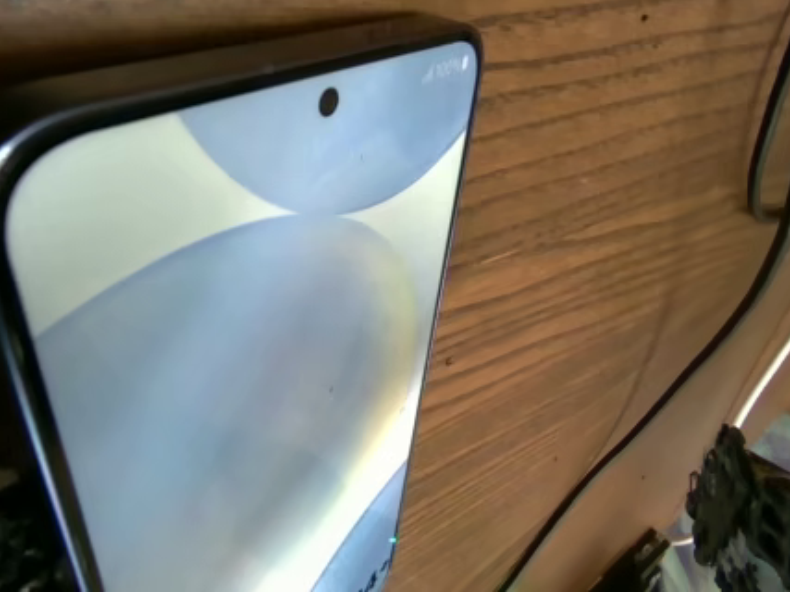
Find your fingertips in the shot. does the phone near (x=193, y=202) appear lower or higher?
higher
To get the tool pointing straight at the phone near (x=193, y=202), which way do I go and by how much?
left 2 centimetres and up 5 centimetres
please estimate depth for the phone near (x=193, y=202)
roughly 7 centimetres
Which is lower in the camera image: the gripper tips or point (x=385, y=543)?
point (x=385, y=543)
